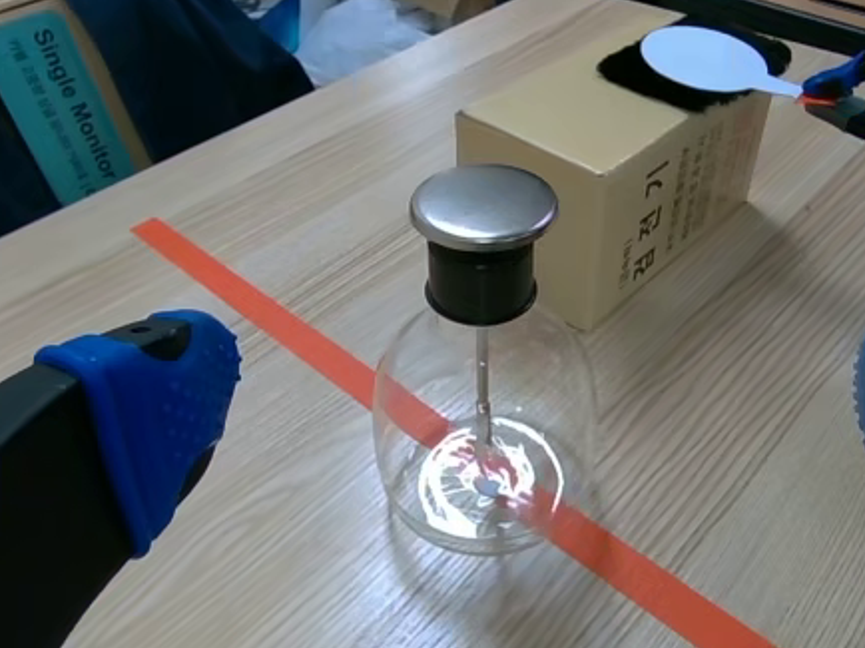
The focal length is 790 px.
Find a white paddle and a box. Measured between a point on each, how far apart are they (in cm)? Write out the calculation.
White paddle: pixel (704, 58), depth ≈ 42.3 cm
Box: pixel (646, 172), depth ≈ 39.3 cm
Offset in the image plane ≈ 7.7 cm
Depth offset = 42.3 - 39.3 = 3.0 cm
Distance = √(offset in the image plane² + depth offset²) = √(7.7² + 3.0²) = 8.3 cm
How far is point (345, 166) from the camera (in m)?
0.567
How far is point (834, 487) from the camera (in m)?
0.353
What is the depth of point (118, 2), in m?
0.573
